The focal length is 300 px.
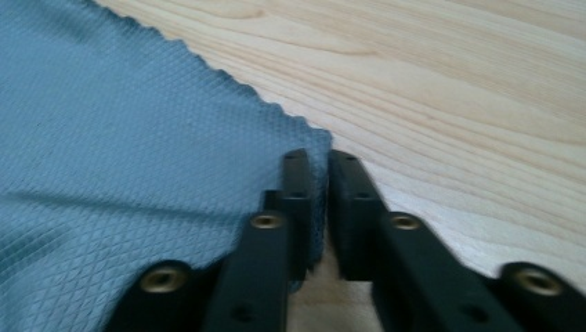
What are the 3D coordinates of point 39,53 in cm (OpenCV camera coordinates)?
(-12.5, -5.5, 14.7)

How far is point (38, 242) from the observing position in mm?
90

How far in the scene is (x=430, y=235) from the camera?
2.59 inches

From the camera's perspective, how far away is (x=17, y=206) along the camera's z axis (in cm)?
9.7

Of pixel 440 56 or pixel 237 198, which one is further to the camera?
pixel 440 56

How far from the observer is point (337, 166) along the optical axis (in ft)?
0.296

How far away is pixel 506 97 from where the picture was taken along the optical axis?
0.131 meters

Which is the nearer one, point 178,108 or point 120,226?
point 120,226

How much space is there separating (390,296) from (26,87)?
169mm

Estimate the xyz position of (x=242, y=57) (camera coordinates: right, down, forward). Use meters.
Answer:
(-0.025, -0.054, 0.149)

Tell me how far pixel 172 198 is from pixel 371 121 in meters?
0.084

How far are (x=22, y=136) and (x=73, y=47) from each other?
0.185ft

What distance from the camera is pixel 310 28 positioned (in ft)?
0.511

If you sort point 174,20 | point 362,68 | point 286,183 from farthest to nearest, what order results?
point 174,20, point 362,68, point 286,183

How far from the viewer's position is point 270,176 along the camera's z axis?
0.327ft

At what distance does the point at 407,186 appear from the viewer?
11.4 centimetres

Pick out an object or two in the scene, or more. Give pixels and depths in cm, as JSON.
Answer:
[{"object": "grey cloth", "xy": [138, 159], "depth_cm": 10.6}]

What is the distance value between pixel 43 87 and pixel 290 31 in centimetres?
11.8
